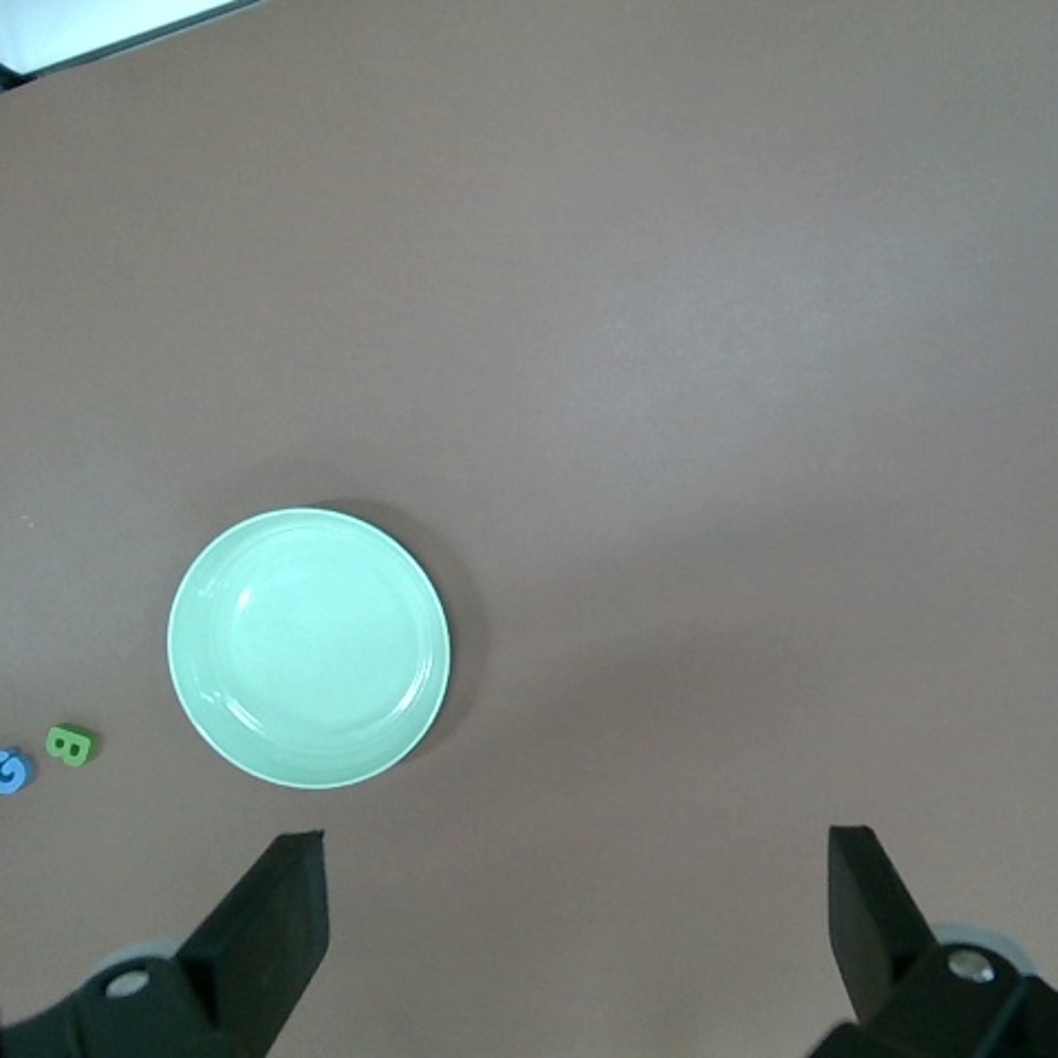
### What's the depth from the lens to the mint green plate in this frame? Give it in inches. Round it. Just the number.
24

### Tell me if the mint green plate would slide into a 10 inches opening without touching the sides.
Yep.

